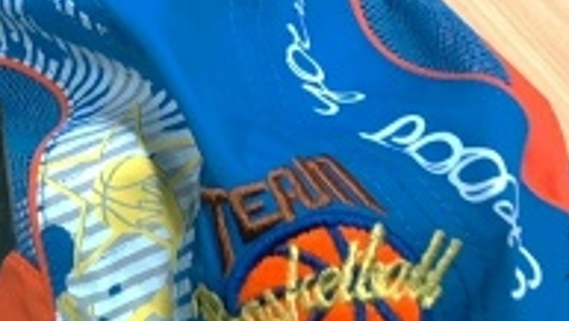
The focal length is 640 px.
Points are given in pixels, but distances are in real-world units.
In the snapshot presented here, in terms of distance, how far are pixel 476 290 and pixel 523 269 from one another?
0.02 meters

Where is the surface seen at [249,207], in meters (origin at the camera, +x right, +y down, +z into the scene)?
(-0.006, 0.008, 0.107)

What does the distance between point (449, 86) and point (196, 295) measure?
6.9 cm

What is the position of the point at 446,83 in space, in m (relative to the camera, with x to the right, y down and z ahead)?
(0.035, -0.017, 0.141)

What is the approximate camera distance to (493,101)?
0.14 meters

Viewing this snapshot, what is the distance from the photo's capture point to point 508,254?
12.3 centimetres

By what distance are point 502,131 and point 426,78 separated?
0.02m

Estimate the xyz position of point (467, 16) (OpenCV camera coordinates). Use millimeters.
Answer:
(132, -106, 467)

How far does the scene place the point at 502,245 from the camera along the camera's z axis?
120mm

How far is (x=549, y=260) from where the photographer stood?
0.450 feet

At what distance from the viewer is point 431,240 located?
11.1 centimetres

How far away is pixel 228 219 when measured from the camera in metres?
0.11

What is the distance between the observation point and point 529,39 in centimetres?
46.7

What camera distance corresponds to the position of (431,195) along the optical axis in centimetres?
11.7

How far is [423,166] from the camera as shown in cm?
12.2
